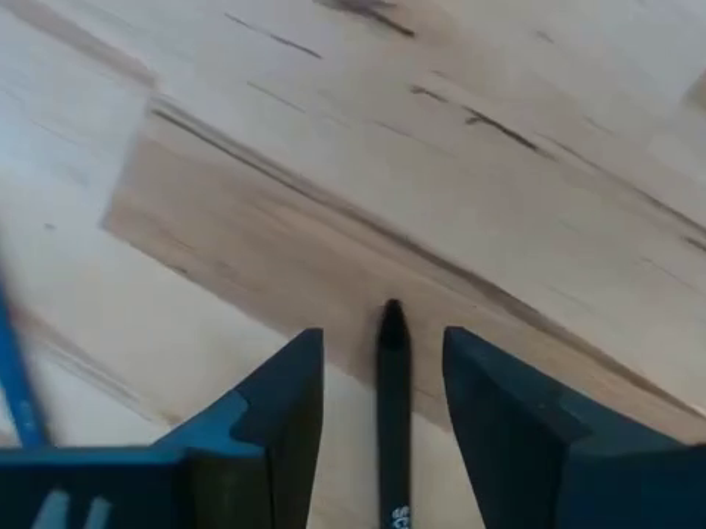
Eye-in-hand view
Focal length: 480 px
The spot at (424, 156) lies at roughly 11.1 cm from the camera.
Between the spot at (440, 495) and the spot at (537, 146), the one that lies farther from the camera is the spot at (440, 495).
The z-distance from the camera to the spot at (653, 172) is 10.7 cm.
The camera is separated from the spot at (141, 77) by 11.1 cm.
